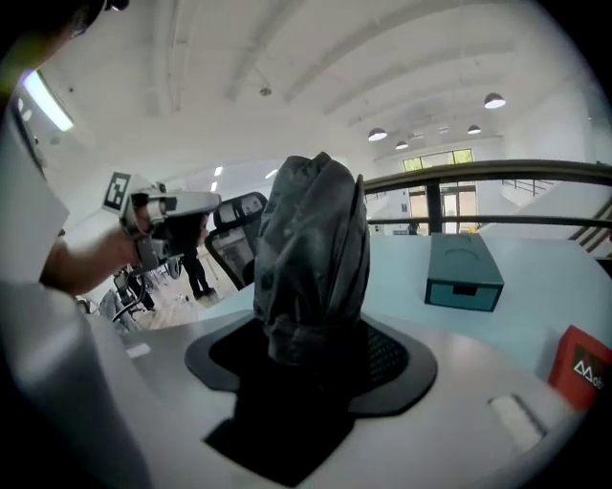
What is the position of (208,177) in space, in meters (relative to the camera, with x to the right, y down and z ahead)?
(-3.175, -2.026, 3.803)

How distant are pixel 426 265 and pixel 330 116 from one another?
5.391 metres

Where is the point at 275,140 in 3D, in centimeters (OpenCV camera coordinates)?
(-76.4, -230.7, 287.7)

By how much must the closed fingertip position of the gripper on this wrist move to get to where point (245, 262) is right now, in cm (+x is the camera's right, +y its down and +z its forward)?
(-35.9, 6.9, 67.5)

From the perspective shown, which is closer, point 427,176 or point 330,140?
point 427,176

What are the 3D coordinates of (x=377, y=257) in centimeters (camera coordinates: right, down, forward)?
(24.4, 5.9, 48.6)

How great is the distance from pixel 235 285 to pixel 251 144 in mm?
3027

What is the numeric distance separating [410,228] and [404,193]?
5.368 ft

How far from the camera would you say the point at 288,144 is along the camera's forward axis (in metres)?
3.085

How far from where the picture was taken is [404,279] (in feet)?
1.091

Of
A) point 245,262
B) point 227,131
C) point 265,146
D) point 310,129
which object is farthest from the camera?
point 310,129

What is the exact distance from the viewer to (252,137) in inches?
100.54

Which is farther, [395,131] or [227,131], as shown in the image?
[395,131]

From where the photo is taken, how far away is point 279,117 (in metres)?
2.832

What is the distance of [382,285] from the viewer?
0.346m

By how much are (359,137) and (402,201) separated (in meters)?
3.358

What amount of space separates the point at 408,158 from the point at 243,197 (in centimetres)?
695.4

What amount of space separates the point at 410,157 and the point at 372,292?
711.1cm

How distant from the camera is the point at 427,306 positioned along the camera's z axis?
0.755 ft

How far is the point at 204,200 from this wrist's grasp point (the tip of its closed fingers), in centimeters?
19.0

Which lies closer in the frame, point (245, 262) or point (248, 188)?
point (245, 262)

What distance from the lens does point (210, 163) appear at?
2.166 metres

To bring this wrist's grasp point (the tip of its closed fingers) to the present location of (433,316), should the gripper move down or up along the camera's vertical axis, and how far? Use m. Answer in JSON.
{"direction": "down", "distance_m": 0.092}

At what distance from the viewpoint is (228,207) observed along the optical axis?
30.27 inches

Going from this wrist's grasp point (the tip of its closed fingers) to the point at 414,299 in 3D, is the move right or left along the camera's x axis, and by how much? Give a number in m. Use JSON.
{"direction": "right", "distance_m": 0.238}

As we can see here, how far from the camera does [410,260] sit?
0.396m

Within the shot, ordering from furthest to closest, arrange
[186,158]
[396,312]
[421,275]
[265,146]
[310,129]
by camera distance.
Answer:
[310,129], [265,146], [186,158], [421,275], [396,312]
